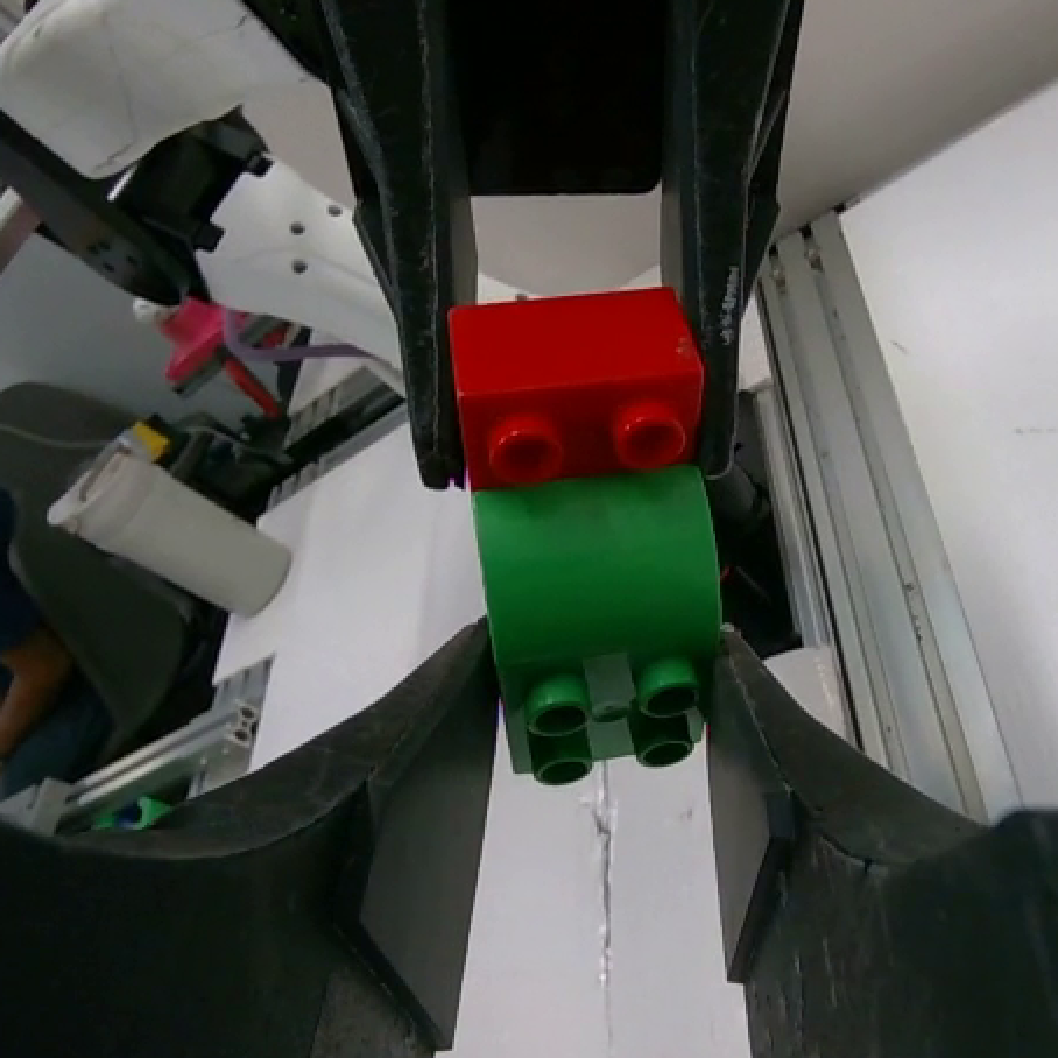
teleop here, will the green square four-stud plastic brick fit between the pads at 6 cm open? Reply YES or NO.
YES
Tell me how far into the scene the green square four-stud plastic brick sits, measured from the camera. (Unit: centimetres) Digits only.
12.2
